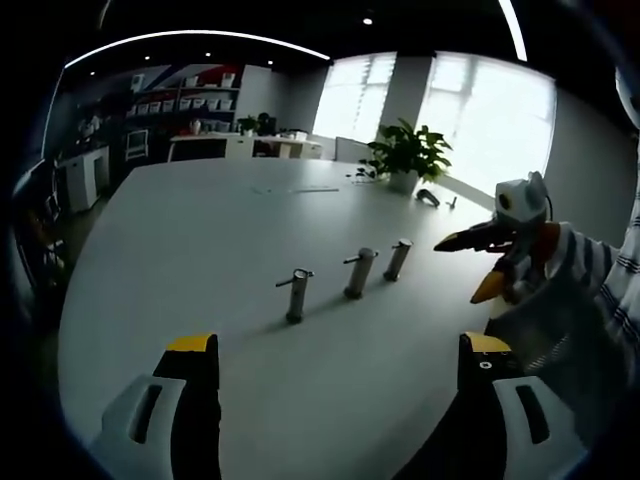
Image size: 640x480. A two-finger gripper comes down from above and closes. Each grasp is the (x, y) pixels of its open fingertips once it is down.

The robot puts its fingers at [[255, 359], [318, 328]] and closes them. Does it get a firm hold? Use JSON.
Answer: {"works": false, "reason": "misses"}

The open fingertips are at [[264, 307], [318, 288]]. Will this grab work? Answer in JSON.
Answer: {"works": true}

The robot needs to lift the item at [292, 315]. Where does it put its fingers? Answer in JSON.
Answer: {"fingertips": [[270, 282], [322, 313]]}

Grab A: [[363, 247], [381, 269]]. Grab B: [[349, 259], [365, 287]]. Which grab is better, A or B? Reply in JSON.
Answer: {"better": "B", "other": "misses"}

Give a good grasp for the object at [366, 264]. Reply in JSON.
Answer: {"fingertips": [[321, 275], [384, 271]]}

